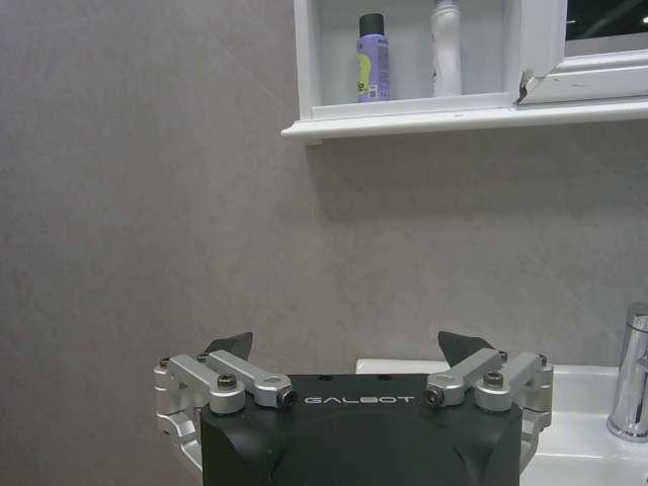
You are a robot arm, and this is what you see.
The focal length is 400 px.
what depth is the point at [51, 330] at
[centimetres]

The estimated depth of the point at [51, 330] from the camera is 82.4 cm.

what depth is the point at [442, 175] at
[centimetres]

The estimated depth of the point at [442, 175] from the camera is 62.0 cm.

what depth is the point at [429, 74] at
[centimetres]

The estimated depth of the point at [429, 74] from the camera is 59.4 cm.

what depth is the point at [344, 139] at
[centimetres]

The estimated depth of the point at [344, 139] from the camera is 63.7 cm.

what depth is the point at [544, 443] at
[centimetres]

The estimated depth of the point at [544, 443] from the camera is 56.4 cm.

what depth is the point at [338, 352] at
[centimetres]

The estimated depth of the point at [338, 352] from the camera is 70.7 cm.

